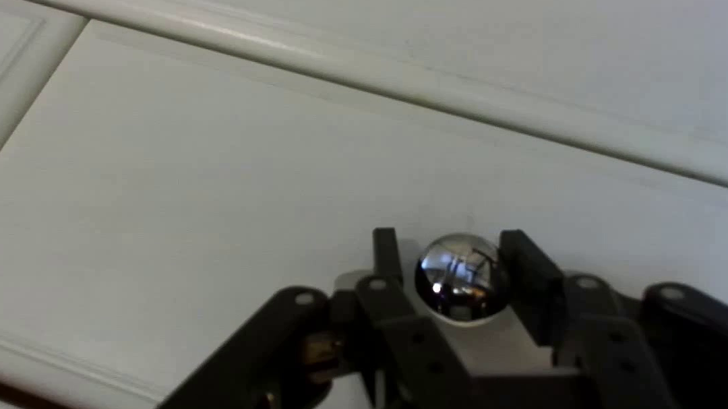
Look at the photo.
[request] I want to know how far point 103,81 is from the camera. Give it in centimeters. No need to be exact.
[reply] 20
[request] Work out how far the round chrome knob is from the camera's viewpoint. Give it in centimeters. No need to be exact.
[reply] 16
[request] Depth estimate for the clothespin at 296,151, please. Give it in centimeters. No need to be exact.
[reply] Not in frame
